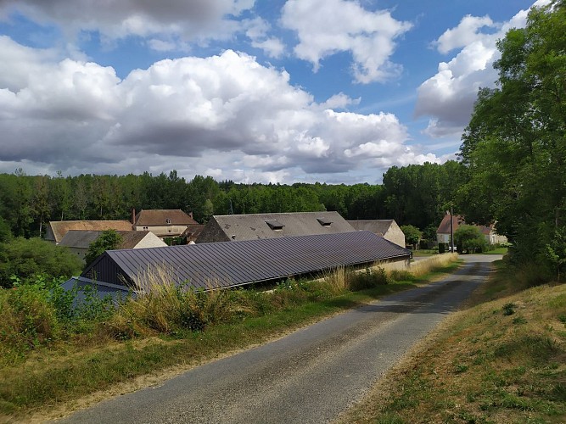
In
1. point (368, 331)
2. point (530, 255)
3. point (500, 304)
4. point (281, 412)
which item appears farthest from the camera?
point (530, 255)

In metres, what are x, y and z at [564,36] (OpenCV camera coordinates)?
(10.73, -6.67, 15.16)

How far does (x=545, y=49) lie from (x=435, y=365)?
49.8ft

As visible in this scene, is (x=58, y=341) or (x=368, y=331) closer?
(x=58, y=341)

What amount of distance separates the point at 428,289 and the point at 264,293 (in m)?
11.5

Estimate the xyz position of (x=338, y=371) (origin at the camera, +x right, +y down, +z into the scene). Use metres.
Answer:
(1.00, 2.87, 7.19)

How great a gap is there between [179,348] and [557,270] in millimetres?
14736

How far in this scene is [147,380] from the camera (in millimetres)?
6898

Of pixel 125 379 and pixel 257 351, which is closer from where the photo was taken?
pixel 125 379

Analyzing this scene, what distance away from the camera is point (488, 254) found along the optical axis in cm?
5916

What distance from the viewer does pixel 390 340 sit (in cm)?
946

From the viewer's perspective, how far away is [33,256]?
3856 centimetres

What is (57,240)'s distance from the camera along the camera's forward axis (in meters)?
64.2

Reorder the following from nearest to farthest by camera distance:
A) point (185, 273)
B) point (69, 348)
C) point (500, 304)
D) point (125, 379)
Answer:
point (125, 379)
point (69, 348)
point (500, 304)
point (185, 273)

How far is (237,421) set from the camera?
17.3ft

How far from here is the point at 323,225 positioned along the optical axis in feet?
171

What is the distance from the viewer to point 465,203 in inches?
1190

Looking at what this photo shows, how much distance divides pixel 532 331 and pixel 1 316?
34.3 ft

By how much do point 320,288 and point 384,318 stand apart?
4.47 m

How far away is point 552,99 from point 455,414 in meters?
16.5

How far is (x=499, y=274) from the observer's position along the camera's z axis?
87.8ft

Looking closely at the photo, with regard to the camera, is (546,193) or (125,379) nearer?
(125,379)

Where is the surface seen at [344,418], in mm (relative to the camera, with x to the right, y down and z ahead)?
(806, 2727, 5254)
